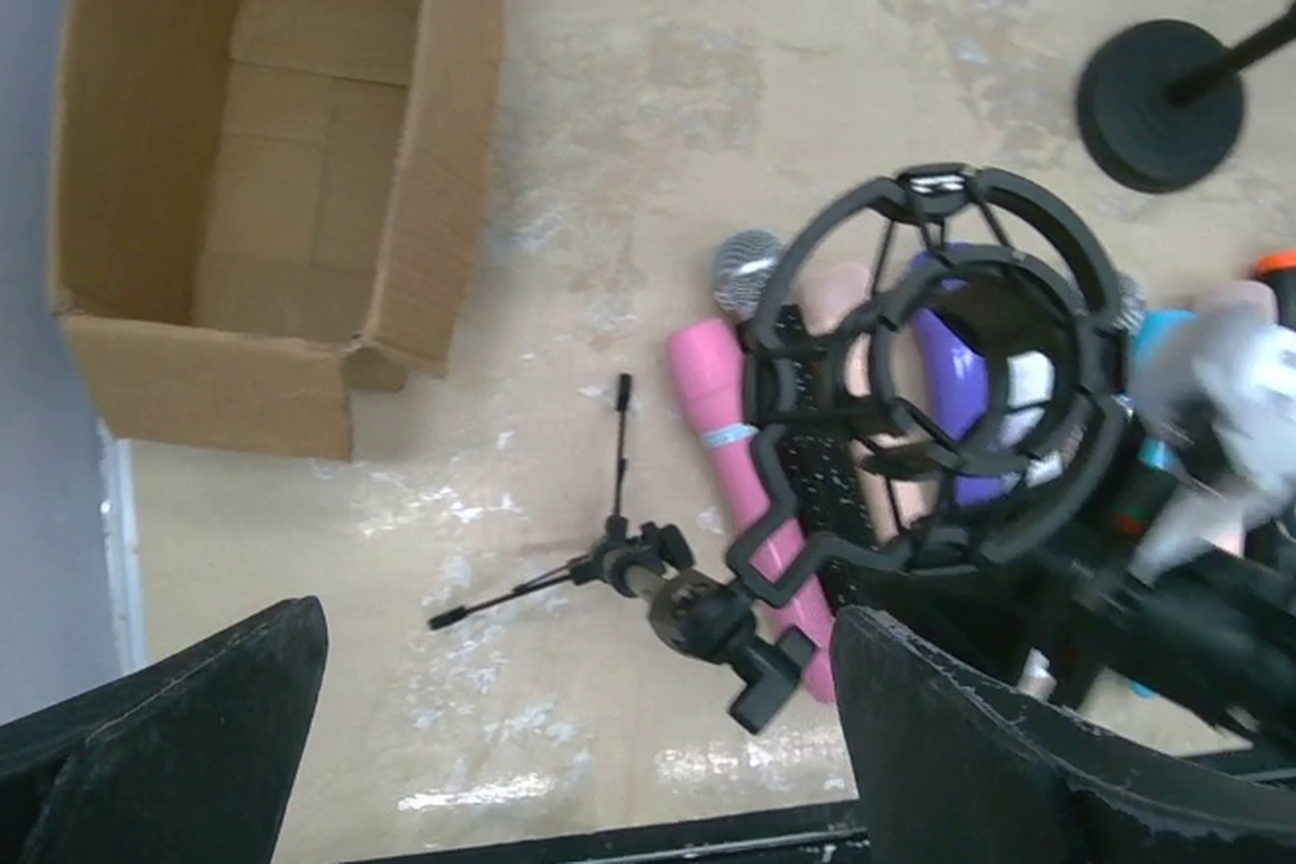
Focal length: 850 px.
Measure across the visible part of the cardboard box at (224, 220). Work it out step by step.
Actual span ≈ 18.5 cm
Endpoints: (55, 214), (478, 231)
Span in pixels = √((478 − 55)² + (231 − 214)²) = 423 px
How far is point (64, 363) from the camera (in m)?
0.493
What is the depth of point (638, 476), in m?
0.517
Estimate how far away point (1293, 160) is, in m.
0.559
